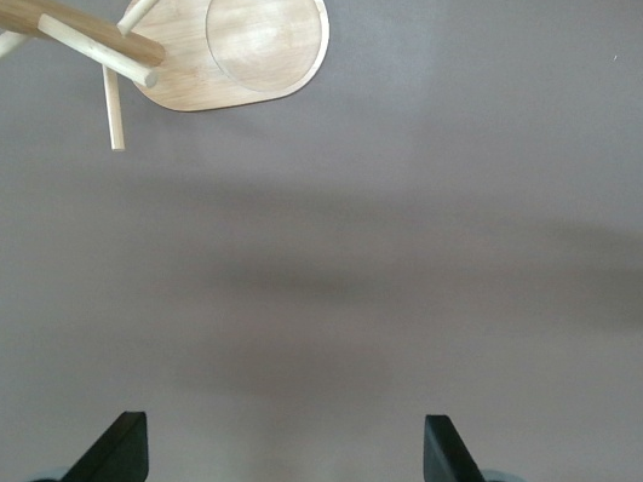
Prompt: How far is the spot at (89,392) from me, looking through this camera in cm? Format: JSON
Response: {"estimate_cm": 61}

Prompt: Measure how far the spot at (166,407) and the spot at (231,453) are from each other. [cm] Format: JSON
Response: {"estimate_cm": 11}

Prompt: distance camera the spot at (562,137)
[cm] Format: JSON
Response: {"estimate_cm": 53}

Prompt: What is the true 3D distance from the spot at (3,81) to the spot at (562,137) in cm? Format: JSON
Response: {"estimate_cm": 62}

